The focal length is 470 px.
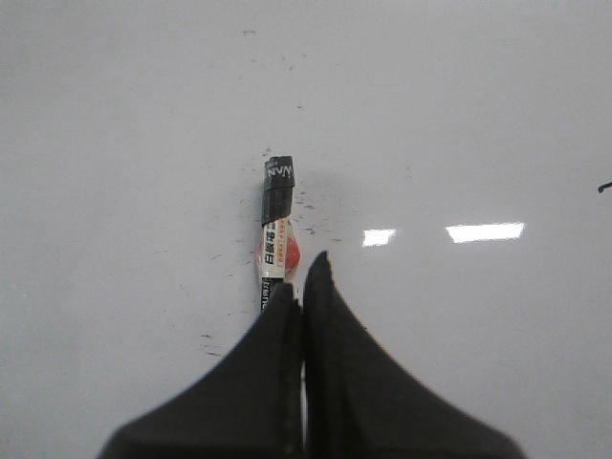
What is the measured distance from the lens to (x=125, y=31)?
1.193 ft

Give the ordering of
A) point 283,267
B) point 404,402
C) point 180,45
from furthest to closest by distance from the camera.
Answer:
1. point 180,45
2. point 283,267
3. point 404,402

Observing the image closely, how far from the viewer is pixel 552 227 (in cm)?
32.1

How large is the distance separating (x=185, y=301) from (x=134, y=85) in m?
0.166

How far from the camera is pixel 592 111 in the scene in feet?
1.082

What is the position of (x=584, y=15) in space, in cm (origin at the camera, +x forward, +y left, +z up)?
(33.8, -19.9, 13.8)

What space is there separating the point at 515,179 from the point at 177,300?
25.1cm

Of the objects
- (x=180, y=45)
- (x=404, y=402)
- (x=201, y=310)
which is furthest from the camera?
(x=180, y=45)

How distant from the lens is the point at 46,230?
34.5 centimetres

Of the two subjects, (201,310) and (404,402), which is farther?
(201,310)

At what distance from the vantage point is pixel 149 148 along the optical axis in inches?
13.68

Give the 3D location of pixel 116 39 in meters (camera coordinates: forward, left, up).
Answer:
(0.363, 0.146, 0.130)

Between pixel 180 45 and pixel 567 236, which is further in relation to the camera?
pixel 180 45

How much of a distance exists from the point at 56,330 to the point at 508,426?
12.34 inches

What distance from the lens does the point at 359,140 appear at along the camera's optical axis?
33.8cm

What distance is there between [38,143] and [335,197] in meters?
0.226

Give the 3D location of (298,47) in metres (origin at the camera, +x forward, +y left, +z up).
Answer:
(0.350, 0.006, 0.120)

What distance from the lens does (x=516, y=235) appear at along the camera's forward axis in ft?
1.057

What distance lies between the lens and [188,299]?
331 millimetres

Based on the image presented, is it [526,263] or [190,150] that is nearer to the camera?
[526,263]

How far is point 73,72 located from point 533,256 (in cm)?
36.2

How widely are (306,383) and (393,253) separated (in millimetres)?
231

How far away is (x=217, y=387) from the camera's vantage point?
72 millimetres
